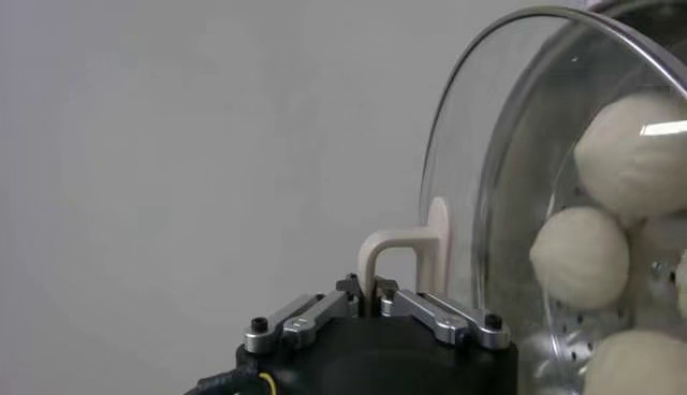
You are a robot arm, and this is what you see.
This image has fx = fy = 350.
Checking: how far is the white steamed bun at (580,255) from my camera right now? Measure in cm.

Roughly 25.6 cm.

